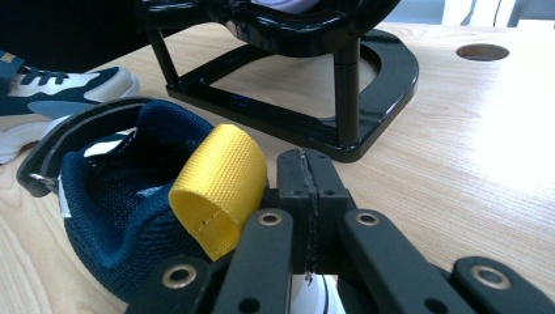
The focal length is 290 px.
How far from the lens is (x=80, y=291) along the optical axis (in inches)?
6.75

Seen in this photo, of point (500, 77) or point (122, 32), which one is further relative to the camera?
point (122, 32)

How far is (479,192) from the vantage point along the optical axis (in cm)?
17.9

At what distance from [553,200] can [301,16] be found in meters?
0.185

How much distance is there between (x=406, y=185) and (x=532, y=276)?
0.076 metres

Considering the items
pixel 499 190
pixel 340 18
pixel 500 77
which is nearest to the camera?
pixel 340 18

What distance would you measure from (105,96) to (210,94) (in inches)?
4.55

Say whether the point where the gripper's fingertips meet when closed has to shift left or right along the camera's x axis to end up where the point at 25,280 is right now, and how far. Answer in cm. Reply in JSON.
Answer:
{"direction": "left", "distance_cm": 17.2}

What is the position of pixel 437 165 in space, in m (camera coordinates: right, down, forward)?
(0.115, 0.007, 0.201)

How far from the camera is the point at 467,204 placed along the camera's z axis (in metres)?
0.174

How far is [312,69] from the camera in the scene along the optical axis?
35.3 centimetres

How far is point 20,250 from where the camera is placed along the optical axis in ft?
0.670

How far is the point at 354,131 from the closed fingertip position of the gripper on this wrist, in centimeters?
10.9

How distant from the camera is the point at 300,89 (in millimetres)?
322

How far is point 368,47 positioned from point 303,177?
1.009 feet

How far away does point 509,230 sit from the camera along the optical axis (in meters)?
0.157

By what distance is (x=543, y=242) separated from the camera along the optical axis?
15.0 centimetres

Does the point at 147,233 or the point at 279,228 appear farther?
the point at 147,233

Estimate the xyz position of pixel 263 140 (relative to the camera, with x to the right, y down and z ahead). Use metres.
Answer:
(-0.012, -0.014, 0.258)

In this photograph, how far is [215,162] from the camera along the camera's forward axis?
84 millimetres

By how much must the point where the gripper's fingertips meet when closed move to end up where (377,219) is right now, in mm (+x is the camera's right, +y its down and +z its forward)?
(17, 9, -41)

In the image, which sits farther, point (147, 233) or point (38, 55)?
point (38, 55)

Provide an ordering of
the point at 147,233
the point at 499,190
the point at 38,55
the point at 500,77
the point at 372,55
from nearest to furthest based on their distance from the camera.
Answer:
the point at 147,233 → the point at 499,190 → the point at 500,77 → the point at 372,55 → the point at 38,55

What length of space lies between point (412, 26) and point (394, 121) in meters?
0.242

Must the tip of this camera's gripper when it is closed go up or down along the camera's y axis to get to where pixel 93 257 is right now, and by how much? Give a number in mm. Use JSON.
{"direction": "down", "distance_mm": 36}

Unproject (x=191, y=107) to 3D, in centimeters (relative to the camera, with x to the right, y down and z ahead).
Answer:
(-9.8, -5.6, 32.8)
